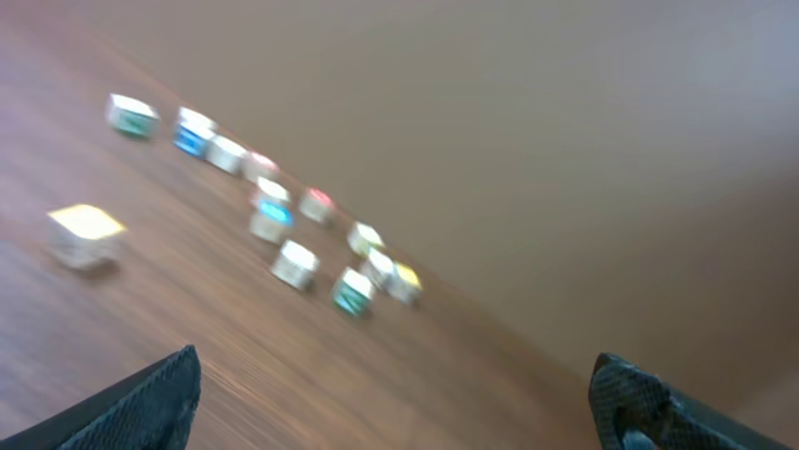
Q1. Lateral offset direction of the loose cubes relative to the TCP: left or right?
A1. left

Q2. In the direction the fingers point, how far is the loose cubes ahead of the jaws in inches?
A2. 11.3 inches

Q3. Tell me the gap between the fingertips and the cube. Give it in inches.
A3. 11.6 inches

